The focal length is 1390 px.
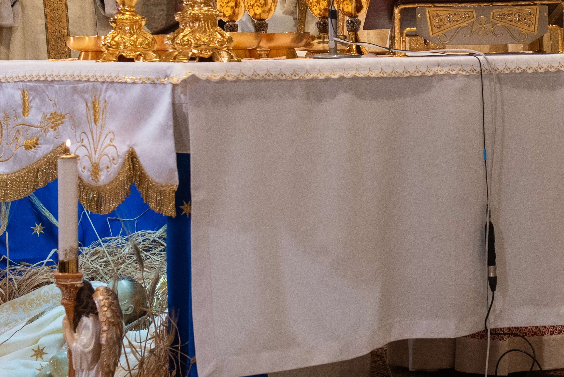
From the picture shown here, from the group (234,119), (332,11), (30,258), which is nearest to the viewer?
(234,119)

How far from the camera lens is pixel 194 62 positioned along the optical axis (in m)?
3.00

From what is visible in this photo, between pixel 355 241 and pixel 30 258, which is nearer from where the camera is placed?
pixel 355 241

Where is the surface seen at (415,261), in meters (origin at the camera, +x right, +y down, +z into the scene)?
(0.32, 0.17, 3.27)

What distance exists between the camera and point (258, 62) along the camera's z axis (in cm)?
302

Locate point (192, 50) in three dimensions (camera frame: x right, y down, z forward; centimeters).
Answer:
(-20, -31, 308)

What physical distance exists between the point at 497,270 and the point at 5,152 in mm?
1253

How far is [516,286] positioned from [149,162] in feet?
3.26

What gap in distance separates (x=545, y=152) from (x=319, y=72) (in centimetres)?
70

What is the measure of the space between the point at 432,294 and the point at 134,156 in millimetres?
787

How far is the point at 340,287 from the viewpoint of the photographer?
311 cm

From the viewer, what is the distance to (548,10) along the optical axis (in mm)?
3468

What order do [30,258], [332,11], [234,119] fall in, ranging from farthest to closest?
[30,258] > [332,11] > [234,119]

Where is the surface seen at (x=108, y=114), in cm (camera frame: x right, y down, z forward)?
(-39, -17, 314)

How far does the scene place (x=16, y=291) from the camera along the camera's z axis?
164 inches

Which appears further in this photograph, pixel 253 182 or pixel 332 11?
pixel 332 11

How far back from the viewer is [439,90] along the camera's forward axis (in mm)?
3247

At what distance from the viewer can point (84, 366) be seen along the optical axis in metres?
3.09

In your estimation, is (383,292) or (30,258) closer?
(383,292)

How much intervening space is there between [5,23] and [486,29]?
14.3ft

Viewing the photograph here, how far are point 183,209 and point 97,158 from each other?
240 mm

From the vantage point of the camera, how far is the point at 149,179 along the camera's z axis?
3.02 m

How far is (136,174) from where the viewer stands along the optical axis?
3060 mm
